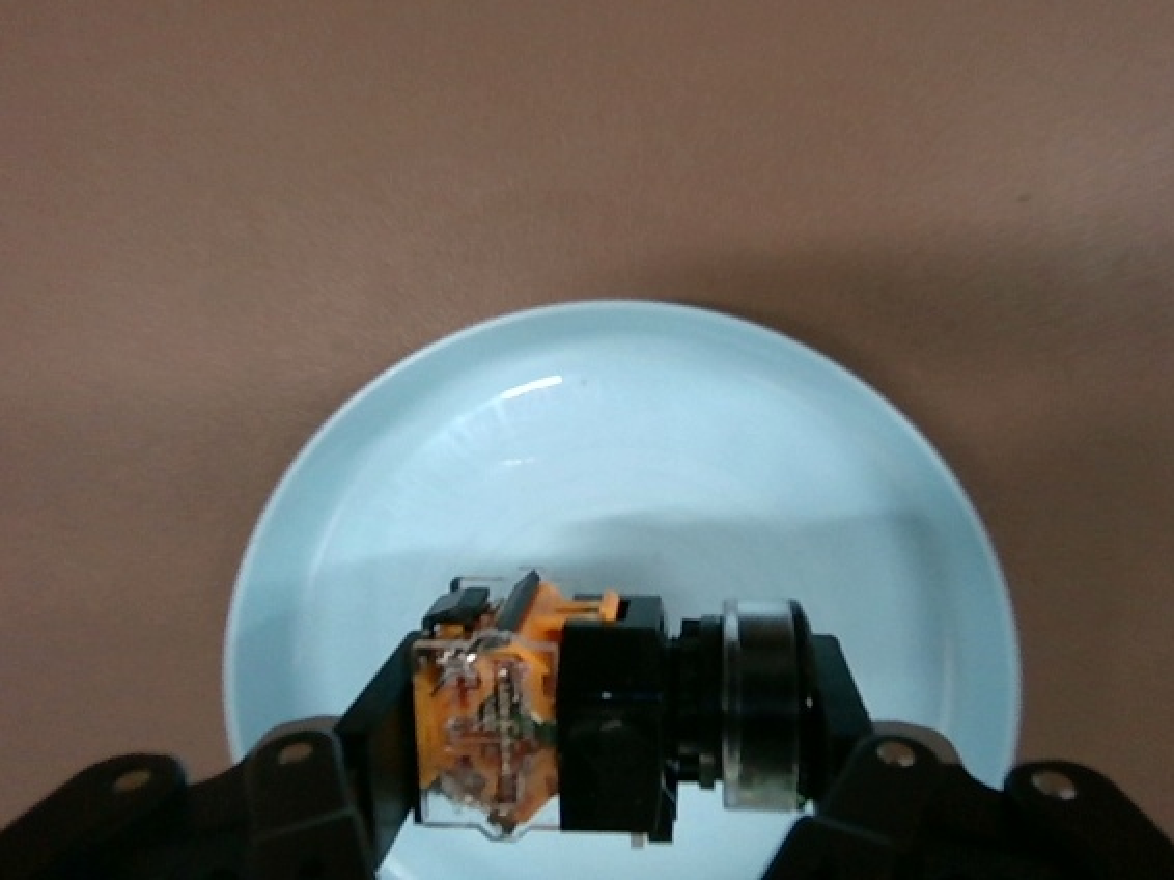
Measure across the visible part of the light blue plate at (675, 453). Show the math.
Real size: about 16.8 cm
Edges: (260, 523), (990, 547)
Size in the image = sqrt((990 - 260)^2 + (547 - 523)^2) = 730 px
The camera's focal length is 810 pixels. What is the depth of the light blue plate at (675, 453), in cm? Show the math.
Distance = focal length * real size / size in the image = 810 * 16.8 / 730 = 18.6 cm
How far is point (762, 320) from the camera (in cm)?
19.9
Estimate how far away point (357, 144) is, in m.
0.196
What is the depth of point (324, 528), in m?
0.192
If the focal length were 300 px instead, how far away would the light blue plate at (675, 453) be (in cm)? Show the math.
Distance = focal length * real size / size in the image = 300 * 16.8 / 730 = 6.9 cm
